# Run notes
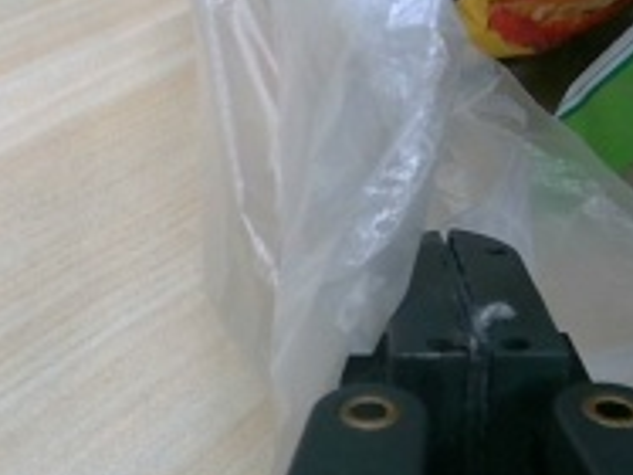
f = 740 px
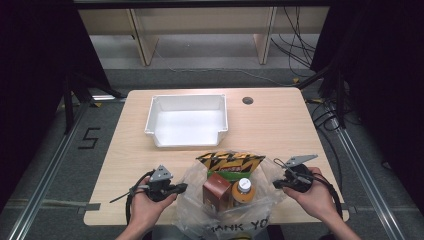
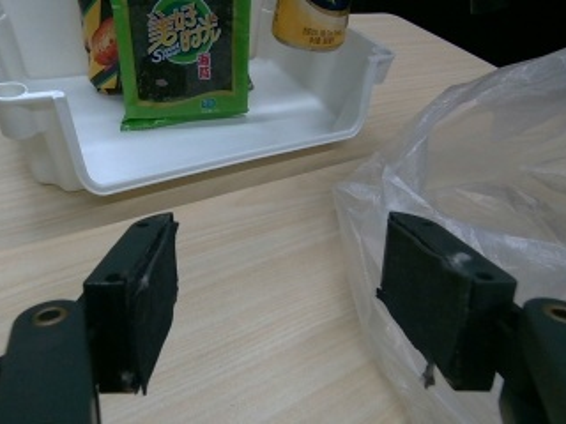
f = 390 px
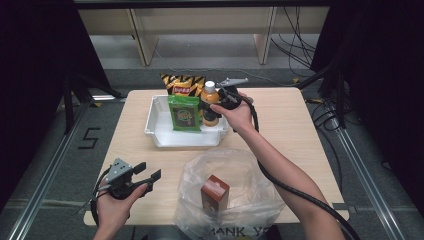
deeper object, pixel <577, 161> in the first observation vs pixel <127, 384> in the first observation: pixel <577, 161> in the first observation
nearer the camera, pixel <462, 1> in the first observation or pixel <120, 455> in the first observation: pixel <120, 455> in the first observation
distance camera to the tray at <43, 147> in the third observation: 217mm
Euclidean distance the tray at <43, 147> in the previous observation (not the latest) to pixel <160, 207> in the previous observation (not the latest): 80mm
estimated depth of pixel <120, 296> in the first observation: 157mm
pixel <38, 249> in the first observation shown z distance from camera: 161mm
